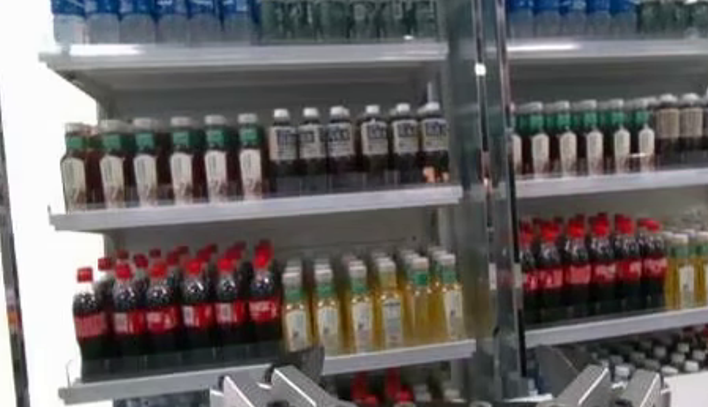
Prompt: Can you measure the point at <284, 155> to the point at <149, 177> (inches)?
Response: approximately 11.5 inches

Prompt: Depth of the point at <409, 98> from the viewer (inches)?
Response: approximately 57.7 inches

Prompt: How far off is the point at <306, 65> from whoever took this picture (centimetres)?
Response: approximately 120.2 centimetres

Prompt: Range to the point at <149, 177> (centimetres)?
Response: approximately 116.5 centimetres

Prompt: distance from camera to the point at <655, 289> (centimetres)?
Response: approximately 123.8 centimetres

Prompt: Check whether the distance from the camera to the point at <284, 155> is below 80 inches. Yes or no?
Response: yes

